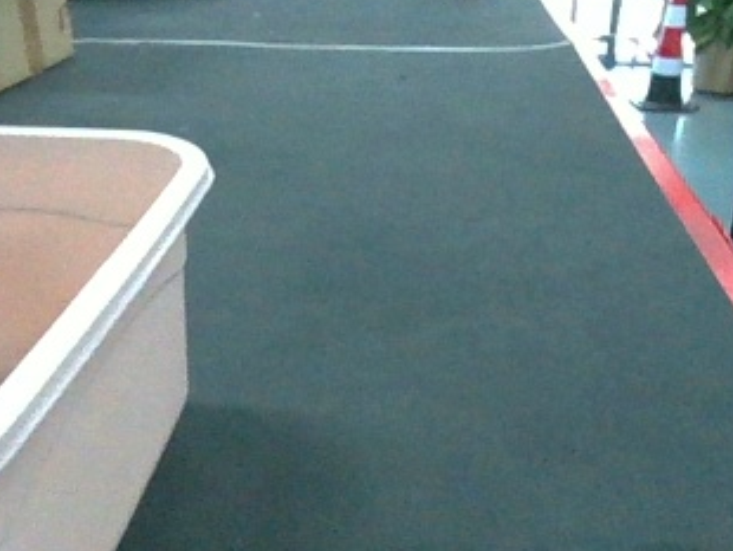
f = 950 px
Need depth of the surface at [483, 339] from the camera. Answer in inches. 25
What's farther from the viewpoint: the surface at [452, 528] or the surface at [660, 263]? surface at [660, 263]
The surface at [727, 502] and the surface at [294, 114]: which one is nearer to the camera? surface at [727, 502]
